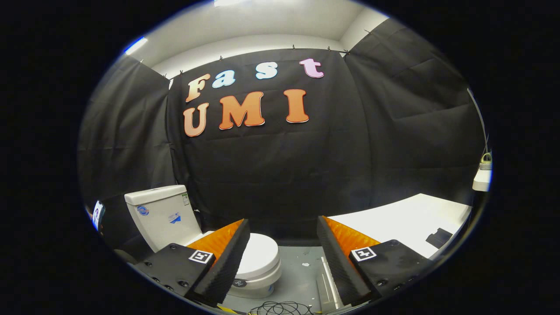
The distance from the camera to the spot at pixel x=265, y=132 is one hundred six centimetres.
Of the spot at pixel x=274, y=90 and the spot at pixel x=180, y=209, the more remote from the camera is the spot at pixel x=274, y=90.
The spot at pixel x=279, y=183 sits one hundred seven centimetres from the camera.
